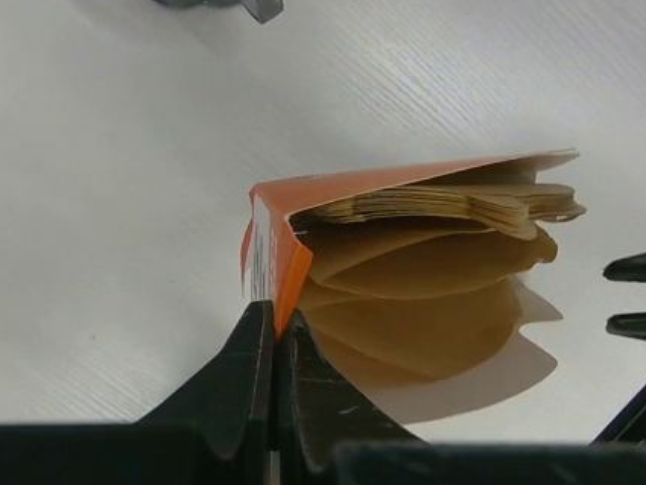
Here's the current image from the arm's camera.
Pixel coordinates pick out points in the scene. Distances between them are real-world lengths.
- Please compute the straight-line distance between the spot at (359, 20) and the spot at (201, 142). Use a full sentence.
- As the crow flies, the spot at (359, 20) to the spot at (201, 142) is 0.118 m.
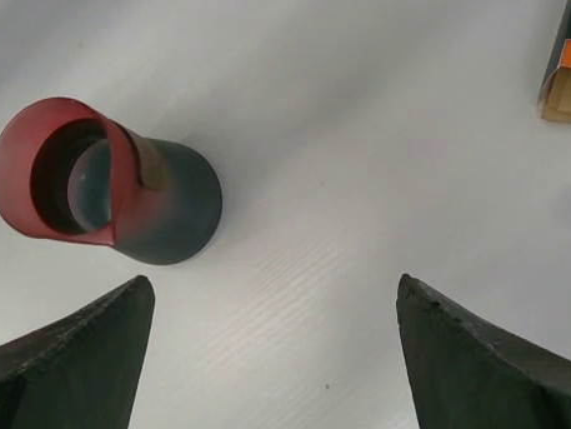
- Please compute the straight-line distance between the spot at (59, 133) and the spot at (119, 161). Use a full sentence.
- As the crow flies, the spot at (59, 133) to the spot at (119, 161) is 0.058 m.
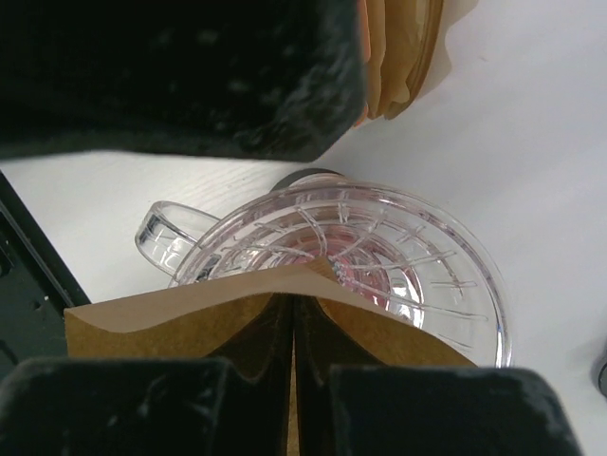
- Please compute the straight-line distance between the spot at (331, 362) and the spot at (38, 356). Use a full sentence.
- As the crow flies, the spot at (331, 362) to the spot at (38, 356) is 0.371 m.
